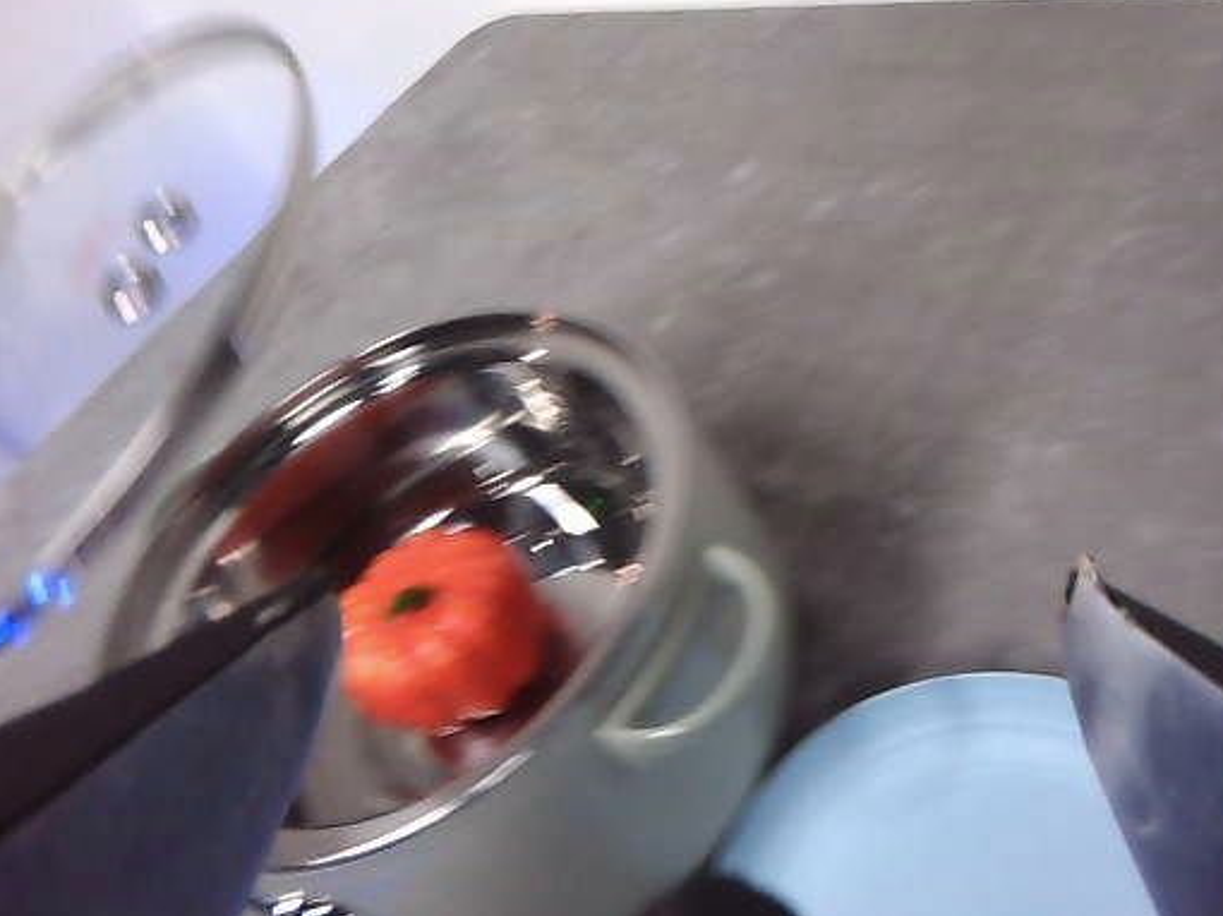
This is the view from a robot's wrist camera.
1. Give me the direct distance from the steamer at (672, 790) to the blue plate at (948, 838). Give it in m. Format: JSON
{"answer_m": 0.106}
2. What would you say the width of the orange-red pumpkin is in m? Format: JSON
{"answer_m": 0.078}
